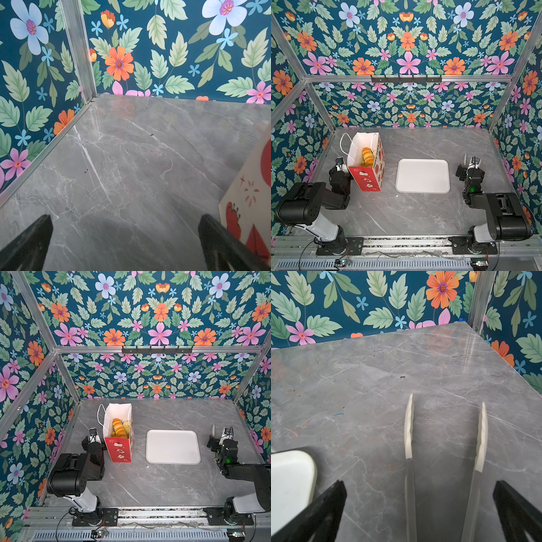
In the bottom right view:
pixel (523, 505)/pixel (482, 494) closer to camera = Pixel (523, 505).
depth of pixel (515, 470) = 16.4cm.
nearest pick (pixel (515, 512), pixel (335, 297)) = Pixel (515, 512).
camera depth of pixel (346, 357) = 33.6cm.
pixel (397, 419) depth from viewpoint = 22.4cm.
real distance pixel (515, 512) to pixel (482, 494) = 10.3cm.
